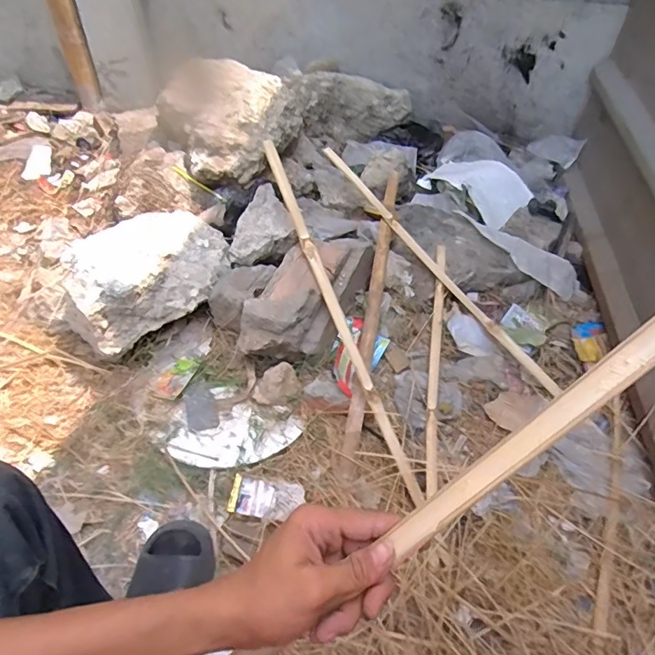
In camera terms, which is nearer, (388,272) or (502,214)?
(388,272)

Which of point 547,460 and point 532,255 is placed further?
point 532,255

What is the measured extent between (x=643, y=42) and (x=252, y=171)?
0.956 metres

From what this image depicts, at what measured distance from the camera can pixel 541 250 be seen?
3.968 ft

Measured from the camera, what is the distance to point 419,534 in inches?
13.07

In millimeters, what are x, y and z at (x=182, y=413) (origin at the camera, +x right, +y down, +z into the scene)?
(-288, 172, 988)

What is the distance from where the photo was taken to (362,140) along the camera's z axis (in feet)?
5.020

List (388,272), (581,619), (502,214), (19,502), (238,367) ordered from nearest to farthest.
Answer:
1. (19,502)
2. (581,619)
3. (238,367)
4. (388,272)
5. (502,214)

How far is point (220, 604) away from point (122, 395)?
79.6cm

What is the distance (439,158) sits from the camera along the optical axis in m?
1.479

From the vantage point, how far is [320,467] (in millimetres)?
924

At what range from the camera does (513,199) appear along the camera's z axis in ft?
4.321

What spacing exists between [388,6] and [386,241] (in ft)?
2.319

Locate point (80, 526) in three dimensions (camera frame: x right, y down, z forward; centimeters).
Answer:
(-42.2, 34.0, 85.0)

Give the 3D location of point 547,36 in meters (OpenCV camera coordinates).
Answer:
(0.585, -0.775, 1.323)

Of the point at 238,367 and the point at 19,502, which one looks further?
the point at 238,367

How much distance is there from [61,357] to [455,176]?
104.6 cm

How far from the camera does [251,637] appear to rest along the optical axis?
32.1cm

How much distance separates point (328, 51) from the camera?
147.5cm

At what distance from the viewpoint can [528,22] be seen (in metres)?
1.314

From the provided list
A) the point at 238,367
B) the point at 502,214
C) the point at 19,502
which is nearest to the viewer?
the point at 19,502

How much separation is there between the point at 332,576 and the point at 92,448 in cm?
76.5

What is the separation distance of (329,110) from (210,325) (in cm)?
79.9
